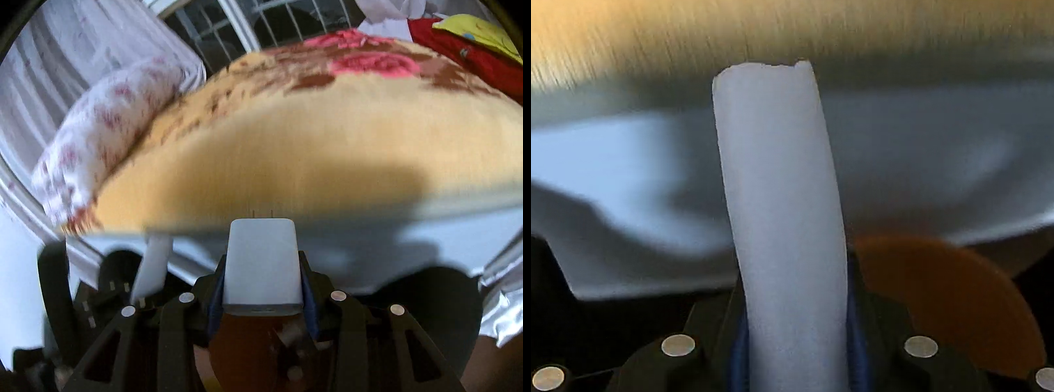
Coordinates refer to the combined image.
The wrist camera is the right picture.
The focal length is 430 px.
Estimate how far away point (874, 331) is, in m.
0.084
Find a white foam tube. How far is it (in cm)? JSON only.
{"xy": [785, 255], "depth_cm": 9.1}
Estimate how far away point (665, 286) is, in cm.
44.2
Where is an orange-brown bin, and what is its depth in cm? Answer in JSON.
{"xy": [966, 304], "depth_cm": 35.2}
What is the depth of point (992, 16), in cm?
14.2
